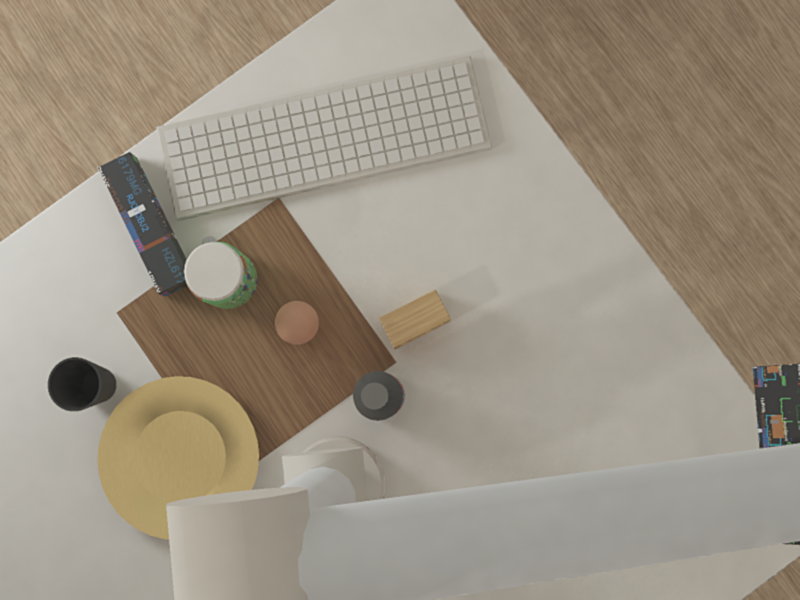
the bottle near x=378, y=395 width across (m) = 0.06
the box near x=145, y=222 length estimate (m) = 0.19
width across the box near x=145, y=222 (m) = 0.05
